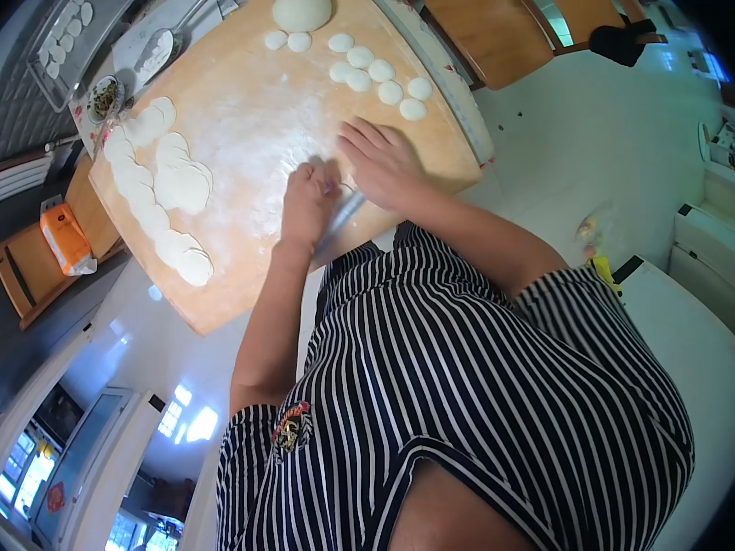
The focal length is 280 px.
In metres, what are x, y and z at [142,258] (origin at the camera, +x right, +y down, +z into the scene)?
(-0.511, -0.045, 0.491)

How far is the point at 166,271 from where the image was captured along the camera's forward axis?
49.6cm

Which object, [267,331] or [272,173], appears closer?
[267,331]

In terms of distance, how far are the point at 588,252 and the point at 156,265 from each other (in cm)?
209.7

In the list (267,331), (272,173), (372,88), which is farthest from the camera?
(272,173)

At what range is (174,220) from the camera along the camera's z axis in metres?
0.459

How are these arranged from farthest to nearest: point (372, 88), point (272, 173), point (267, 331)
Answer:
point (272, 173) → point (372, 88) → point (267, 331)

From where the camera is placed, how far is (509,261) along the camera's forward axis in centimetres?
29.6

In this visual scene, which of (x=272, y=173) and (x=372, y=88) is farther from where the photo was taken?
(x=272, y=173)

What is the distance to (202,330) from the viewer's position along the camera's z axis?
0.578m

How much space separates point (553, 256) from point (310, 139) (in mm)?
395

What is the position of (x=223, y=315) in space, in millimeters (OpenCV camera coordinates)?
(-318, 87, 562)

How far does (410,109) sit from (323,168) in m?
0.177

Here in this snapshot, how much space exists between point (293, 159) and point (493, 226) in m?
0.326

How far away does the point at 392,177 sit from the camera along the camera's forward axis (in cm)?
39.7

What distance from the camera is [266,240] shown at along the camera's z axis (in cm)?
49.3

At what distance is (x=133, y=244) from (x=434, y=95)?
69.7 cm

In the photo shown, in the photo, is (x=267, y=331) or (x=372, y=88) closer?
(x=267, y=331)

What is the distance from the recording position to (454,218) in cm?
36.3

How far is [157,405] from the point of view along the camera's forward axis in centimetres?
177.4

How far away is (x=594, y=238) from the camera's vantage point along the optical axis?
4.218ft

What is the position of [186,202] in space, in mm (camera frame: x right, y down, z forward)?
(-344, -143, 445)

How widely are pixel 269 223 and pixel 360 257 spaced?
17.9cm
